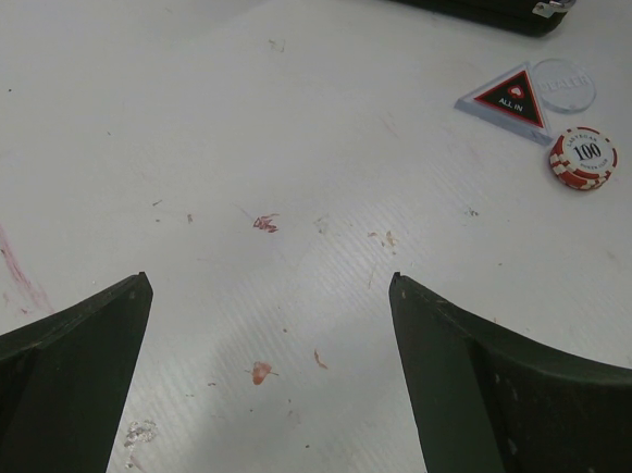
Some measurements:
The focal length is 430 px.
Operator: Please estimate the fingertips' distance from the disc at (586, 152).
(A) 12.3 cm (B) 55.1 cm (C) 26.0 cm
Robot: C
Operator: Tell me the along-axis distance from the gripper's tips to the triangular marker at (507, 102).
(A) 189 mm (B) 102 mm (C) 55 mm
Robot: A
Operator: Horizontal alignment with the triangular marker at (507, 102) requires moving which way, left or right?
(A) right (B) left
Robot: A
